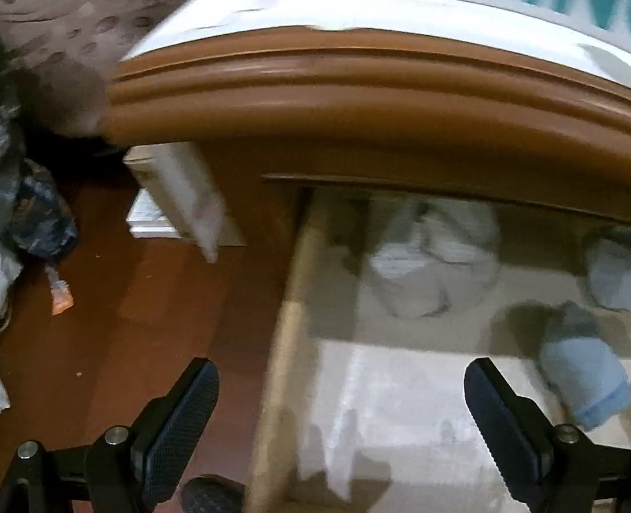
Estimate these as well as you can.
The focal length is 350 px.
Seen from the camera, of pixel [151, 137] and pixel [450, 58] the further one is pixel [151, 137].
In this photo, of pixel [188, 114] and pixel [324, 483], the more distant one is pixel [324, 483].
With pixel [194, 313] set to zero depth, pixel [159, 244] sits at 92 millimeters.
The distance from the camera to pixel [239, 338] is 556 millimeters.
